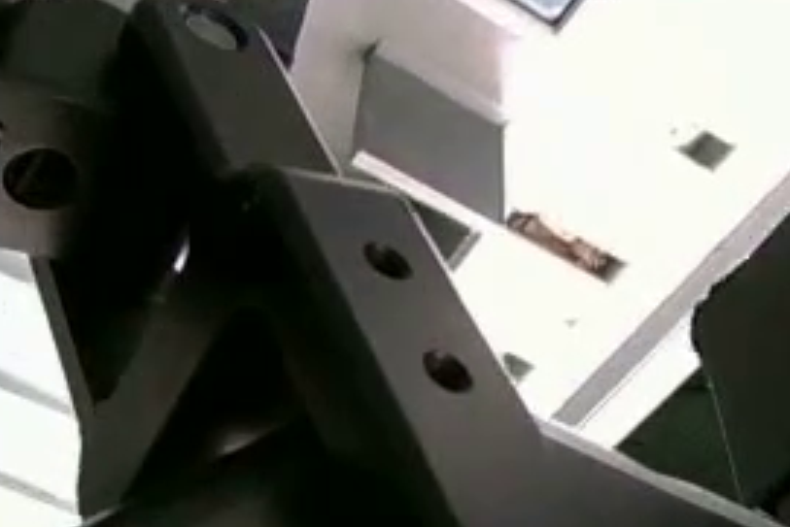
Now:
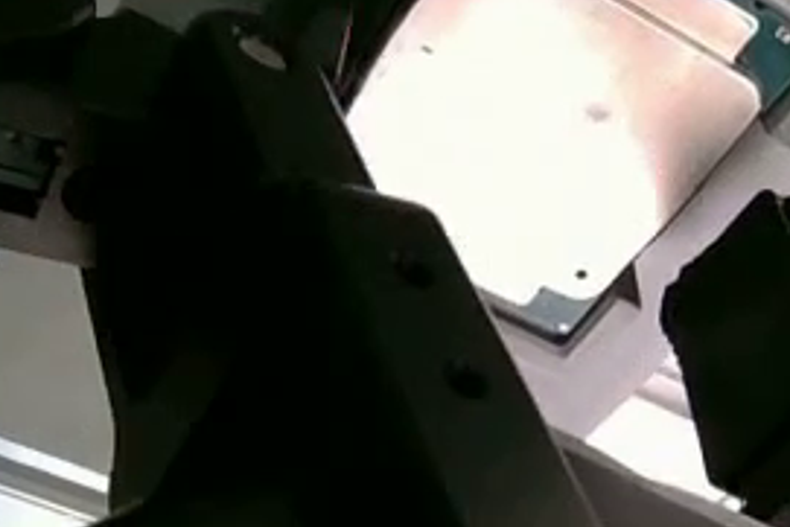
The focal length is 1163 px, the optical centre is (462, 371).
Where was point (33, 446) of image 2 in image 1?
hidden
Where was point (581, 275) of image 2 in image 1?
out of view
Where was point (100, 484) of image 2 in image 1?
hidden
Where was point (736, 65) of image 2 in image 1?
out of view
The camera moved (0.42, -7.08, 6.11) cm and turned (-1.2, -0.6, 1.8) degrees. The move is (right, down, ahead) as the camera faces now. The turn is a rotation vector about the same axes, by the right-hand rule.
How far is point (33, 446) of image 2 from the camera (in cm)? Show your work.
Same point in image 1: hidden, so can't triangulate
Depth by eye ≈ 20.4 cm
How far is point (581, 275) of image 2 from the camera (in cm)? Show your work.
Same point in image 1: out of view, so can't triangulate
Depth by eye ≈ 15.7 cm
